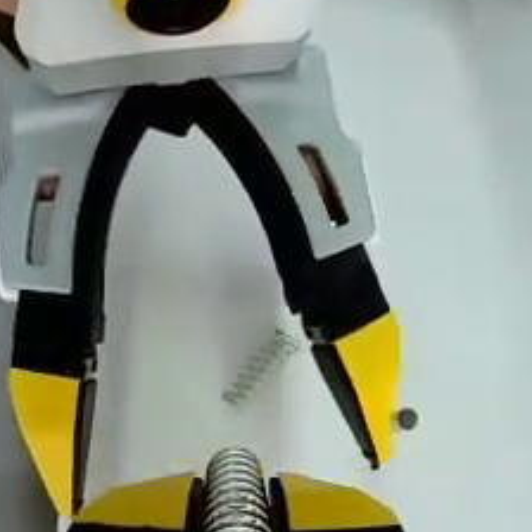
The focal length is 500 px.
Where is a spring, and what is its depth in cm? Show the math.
Position in the image: (264, 362)
Edges: (226, 402), (290, 335)
Size in the image = sqrt((290 - 226)^2 + (402 - 335)^2) = 93 px
Physical size ≈ 5.4 cm
Depth = focal length * physical size / size in the image = 500 * 5.4 / 93 = 29.0 cm
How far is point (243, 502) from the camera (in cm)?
10.2
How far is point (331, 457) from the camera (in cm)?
26.1
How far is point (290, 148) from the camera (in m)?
0.14
